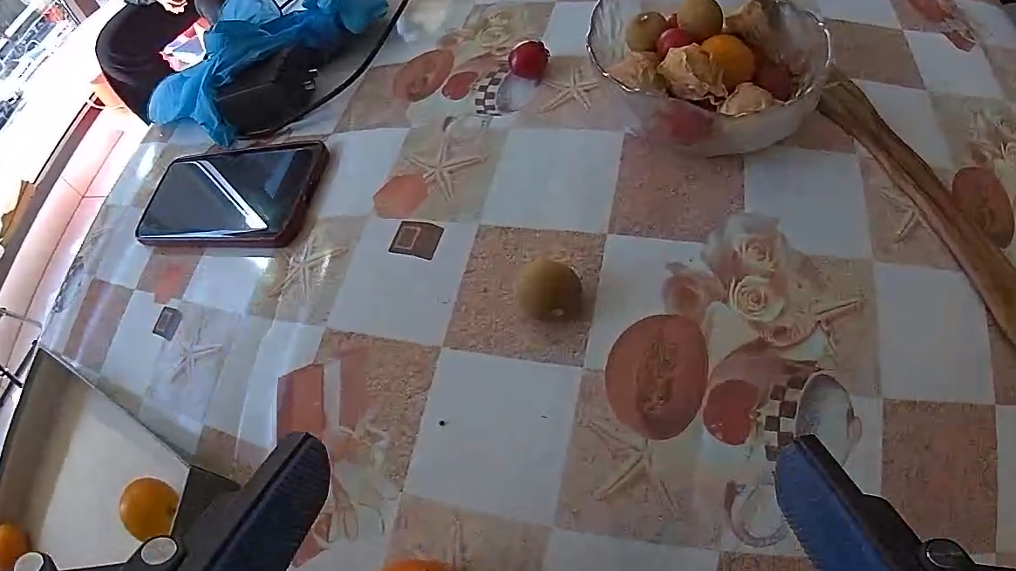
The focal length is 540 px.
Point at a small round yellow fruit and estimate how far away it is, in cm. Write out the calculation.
Location: (545, 286)
Endpoints: (515, 288), (583, 288)
Apparent size = 583 - 515 = 68 px
Actual size ≈ 2.7 cm
Distance = focal length × actual size / apparent size = 540 × 2.7 / 68 = 21.4 cm
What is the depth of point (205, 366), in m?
0.25
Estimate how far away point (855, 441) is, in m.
0.18
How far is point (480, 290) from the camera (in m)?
0.24
